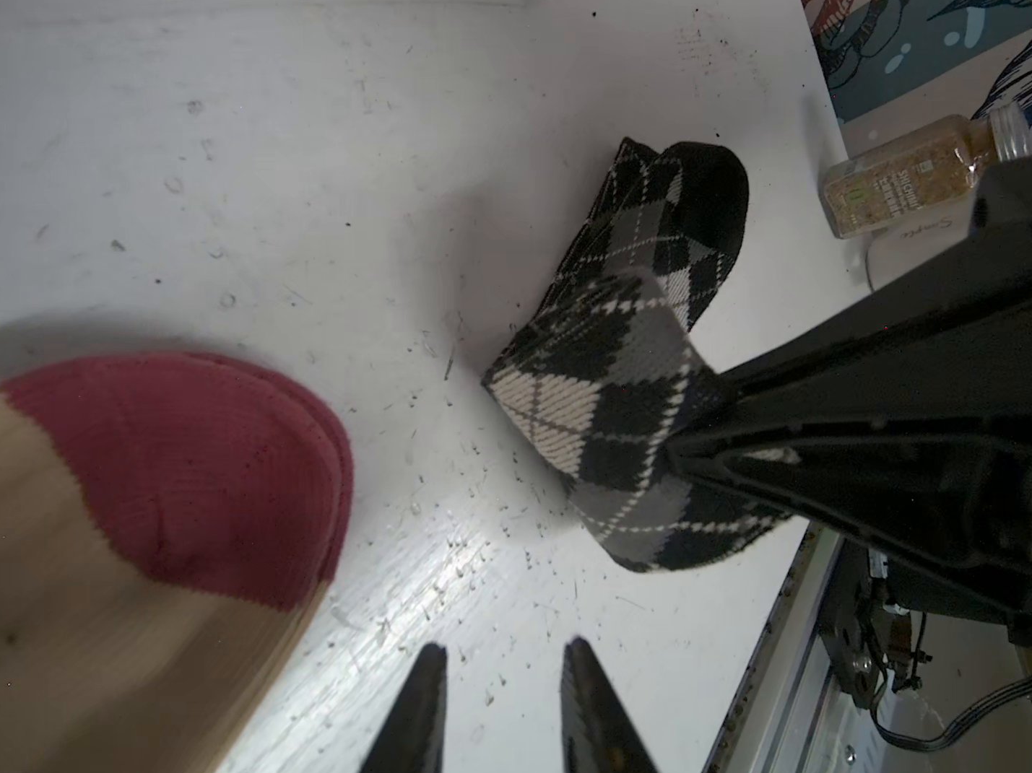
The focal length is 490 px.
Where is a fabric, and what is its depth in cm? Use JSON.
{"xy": [600, 382], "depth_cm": 12.1}
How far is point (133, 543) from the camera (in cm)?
9.5
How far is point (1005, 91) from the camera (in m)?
0.419
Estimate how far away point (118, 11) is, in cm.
11.7
